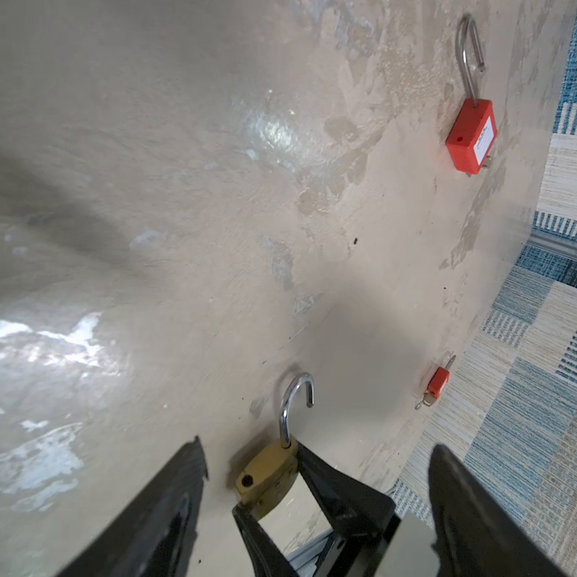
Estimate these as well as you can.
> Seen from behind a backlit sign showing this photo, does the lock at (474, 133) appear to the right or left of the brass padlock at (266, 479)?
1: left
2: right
1: left
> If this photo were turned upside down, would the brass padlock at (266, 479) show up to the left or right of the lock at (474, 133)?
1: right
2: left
1: right
